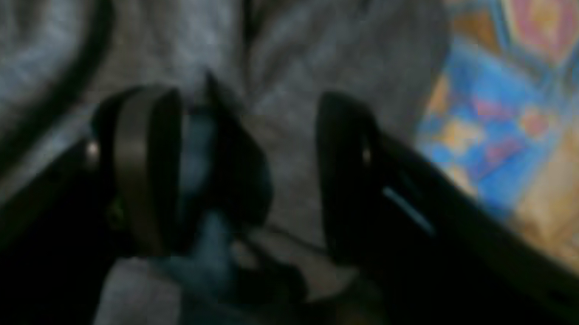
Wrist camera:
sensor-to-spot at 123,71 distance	16.0 centimeters
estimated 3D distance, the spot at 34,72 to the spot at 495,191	18.4 centimeters
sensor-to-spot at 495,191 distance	16.1 centimeters
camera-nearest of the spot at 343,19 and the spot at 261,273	The spot at 261,273
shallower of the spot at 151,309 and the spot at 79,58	The spot at 151,309
